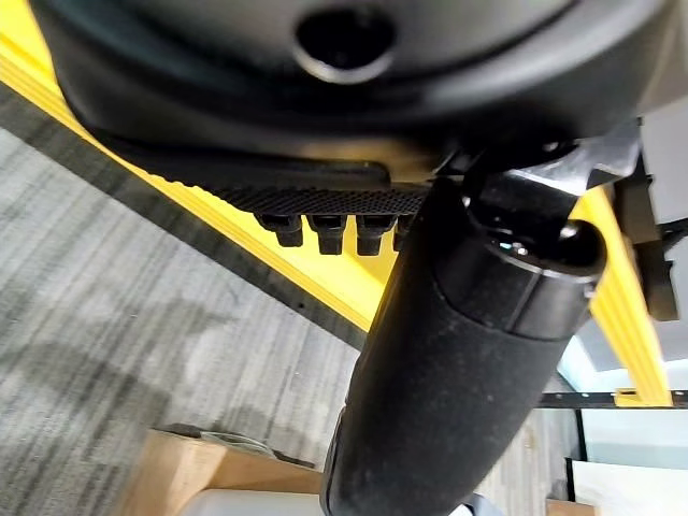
**Question:** What is the direct line distance between pixel 80,355 and pixel 42,145, in mm? No need to be exact.
**Answer:** 304 millimeters

**Question:** Using depth, how far is pixel 204,321 from pixel 124,289, in mm? No need to be exact.
**Answer:** 127 millimeters

**Question:** Out of pixel 124,289 and pixel 241,317, which is closer in?
**Answer:** pixel 124,289

**Question:** Is the distance from the camera to pixel 485,326 greater than the distance to pixel 42,145?
**Answer:** no

**Question:** What's the camera's distance to pixel 80,355, in mm? No need to be exact.
**Answer:** 443 millimeters

**Question:** How far does the camera sit from pixel 162,399, in mm? No need to be exact.
**Answer:** 498 millimeters

**Question:** Pixel 204,321 — depth, in mm? No need to be exact.
**Answer:** 562 millimeters

